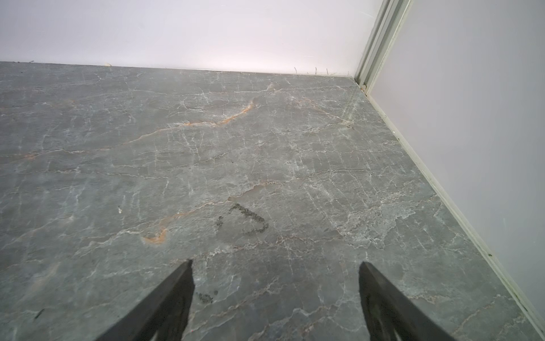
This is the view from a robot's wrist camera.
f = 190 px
whats closer to the camera the spot at (203, 97) or the spot at (111, 248)
=> the spot at (111, 248)
whats closer to the camera the spot at (114, 147) or the spot at (285, 290)
=> the spot at (285, 290)
whats closer to the camera the spot at (356, 154) or the spot at (139, 203)
=> the spot at (139, 203)
Any idea how far the spot at (356, 154) is from the spot at (139, 203) in centimeters?
=> 25.9 cm
